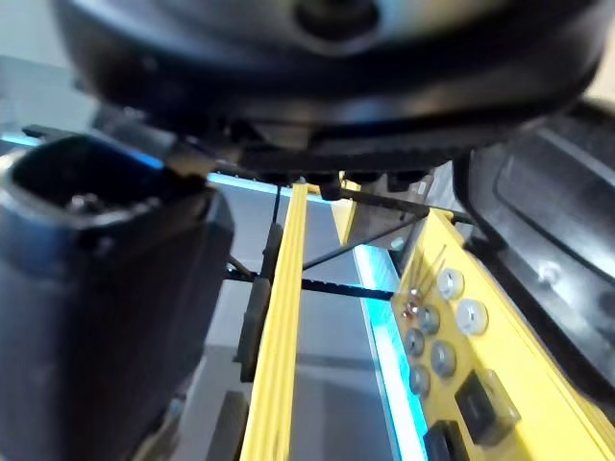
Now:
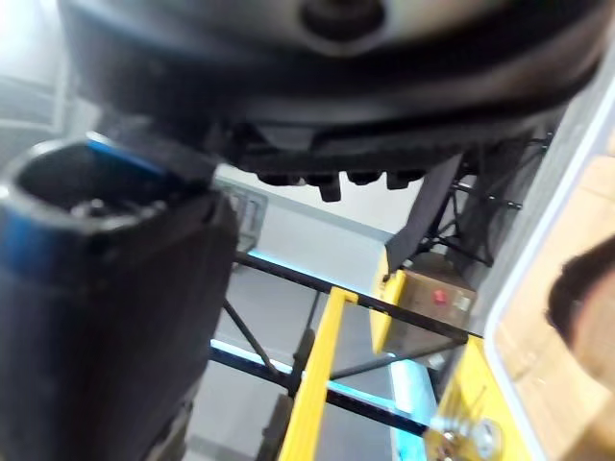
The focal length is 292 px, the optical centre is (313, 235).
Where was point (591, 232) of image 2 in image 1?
out of view
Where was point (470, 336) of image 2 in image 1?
[431, 209]
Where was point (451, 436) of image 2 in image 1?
[415, 291]
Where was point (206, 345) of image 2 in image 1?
on the gripper
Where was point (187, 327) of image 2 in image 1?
on the gripper
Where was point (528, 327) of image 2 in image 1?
hidden
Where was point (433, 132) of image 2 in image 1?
on the gripper
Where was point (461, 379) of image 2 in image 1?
[423, 246]
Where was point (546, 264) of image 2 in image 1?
hidden
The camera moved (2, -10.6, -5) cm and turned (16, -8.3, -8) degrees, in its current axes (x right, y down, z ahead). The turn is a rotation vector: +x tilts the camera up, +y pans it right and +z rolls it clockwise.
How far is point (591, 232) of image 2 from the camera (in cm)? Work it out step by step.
Match in image 1: out of view, so can't triangulate
Depth ≈ 27.7 cm
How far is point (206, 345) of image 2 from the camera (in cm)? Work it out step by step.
Match in image 1: it moves with the camera, so can't triangulate
Depth ≈ 7.2 cm
